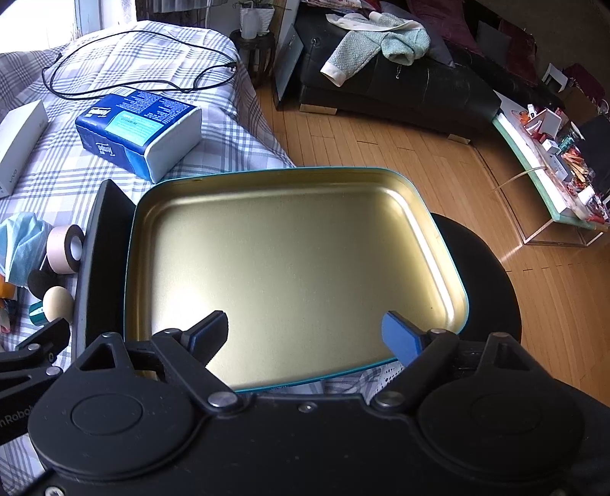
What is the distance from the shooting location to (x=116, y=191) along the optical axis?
21.9 cm

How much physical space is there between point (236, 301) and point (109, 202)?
0.484 ft

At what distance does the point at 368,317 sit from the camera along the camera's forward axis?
0.26 meters

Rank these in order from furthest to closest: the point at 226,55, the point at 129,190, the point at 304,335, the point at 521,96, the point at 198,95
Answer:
the point at 521,96 > the point at 226,55 > the point at 198,95 > the point at 129,190 > the point at 304,335

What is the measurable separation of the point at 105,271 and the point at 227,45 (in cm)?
61.4

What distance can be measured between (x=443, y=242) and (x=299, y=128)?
0.89 meters

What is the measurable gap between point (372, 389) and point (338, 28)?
1124 millimetres

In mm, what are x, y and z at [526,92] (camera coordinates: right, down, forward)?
(1781, -1271, 1534)

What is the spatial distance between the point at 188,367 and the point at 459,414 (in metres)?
0.07

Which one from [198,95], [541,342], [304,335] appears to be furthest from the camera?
[541,342]

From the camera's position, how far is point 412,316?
0.851 ft

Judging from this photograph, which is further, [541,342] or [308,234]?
[541,342]

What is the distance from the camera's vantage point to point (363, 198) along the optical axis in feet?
1.07

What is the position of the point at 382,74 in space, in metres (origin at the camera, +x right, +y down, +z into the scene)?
(0.279, -0.645, 0.893)

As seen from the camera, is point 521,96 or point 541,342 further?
point 521,96

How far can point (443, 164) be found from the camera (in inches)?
44.25

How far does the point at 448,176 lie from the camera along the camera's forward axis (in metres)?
1.09

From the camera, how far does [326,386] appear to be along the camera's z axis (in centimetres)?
24.0

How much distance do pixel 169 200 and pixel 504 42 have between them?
2.88 meters

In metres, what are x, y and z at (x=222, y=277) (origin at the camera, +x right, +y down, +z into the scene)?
(-0.077, 0.026, 0.252)

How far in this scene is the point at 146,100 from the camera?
28.1 centimetres

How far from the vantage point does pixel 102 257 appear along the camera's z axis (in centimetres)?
18.5

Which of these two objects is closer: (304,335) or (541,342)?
(304,335)
